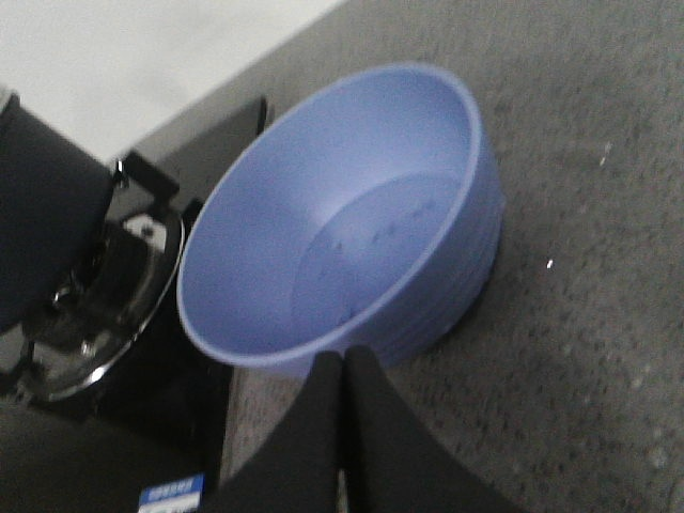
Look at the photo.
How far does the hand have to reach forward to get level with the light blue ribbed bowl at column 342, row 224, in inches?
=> 6.3
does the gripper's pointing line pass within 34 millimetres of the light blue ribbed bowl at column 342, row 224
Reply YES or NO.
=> YES
